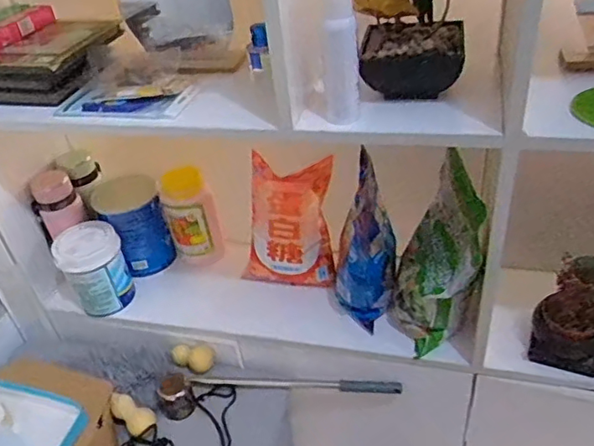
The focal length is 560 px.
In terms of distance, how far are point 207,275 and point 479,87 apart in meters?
0.623

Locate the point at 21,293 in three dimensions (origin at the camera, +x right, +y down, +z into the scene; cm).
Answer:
(-53.5, 13.7, 108.1)

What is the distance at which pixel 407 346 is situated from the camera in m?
0.928

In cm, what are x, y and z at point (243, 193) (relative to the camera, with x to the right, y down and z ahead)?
(-10.4, -5.8, 108.1)

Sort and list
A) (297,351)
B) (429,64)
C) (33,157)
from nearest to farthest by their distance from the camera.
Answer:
(429,64)
(297,351)
(33,157)

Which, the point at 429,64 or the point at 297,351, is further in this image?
the point at 297,351

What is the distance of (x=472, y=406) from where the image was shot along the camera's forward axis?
38.67 inches

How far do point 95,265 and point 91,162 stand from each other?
0.780 feet

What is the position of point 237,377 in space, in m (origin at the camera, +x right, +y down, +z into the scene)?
(-0.108, 0.280, 1.009)

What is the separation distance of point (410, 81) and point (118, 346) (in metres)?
0.669

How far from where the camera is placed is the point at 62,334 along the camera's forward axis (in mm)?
1136

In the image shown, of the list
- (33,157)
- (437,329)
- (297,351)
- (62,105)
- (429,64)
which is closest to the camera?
(429,64)

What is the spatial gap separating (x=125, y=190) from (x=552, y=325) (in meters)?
0.780

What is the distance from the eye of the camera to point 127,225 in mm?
1079

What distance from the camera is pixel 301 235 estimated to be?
1010mm

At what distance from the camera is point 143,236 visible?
1099 millimetres

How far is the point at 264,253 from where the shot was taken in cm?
105.2

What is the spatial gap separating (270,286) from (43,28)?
59.6 centimetres

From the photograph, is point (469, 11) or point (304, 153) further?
point (304, 153)

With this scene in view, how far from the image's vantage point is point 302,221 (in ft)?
3.295

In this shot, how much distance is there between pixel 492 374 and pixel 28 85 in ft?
2.765

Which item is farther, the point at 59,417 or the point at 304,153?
the point at 304,153

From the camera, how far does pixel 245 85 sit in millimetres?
877
